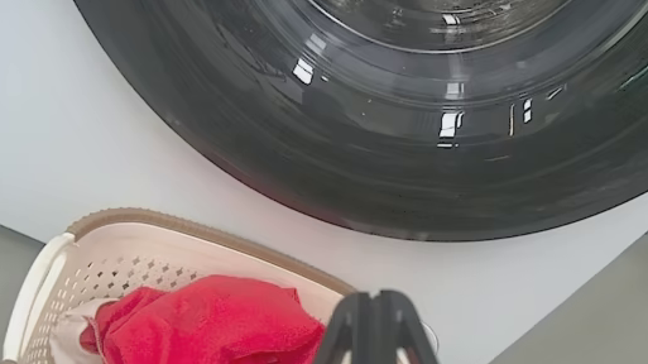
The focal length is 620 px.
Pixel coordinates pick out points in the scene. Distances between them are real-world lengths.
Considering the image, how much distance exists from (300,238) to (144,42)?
212 millimetres

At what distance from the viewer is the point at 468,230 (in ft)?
1.542

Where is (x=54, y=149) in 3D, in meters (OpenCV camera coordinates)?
(-0.213, -0.025, 0.511)

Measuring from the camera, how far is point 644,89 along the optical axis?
16.75 inches

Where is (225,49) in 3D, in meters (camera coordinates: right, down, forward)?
(-0.068, -0.092, 0.451)

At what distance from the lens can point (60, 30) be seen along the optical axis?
1.481 feet

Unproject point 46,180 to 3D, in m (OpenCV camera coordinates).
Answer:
(-0.230, -0.001, 0.530)

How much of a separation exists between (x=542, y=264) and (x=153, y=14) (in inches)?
14.17

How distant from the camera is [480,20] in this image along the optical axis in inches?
18.32

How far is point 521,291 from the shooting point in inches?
20.90

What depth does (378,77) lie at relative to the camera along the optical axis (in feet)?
1.558

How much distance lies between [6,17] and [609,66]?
424 mm

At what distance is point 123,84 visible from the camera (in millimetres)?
470

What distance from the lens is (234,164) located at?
18.80 inches

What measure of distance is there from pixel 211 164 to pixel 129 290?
12.6 centimetres

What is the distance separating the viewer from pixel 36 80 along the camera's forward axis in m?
0.476

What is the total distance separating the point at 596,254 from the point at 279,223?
0.899 feet

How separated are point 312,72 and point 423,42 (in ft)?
0.292
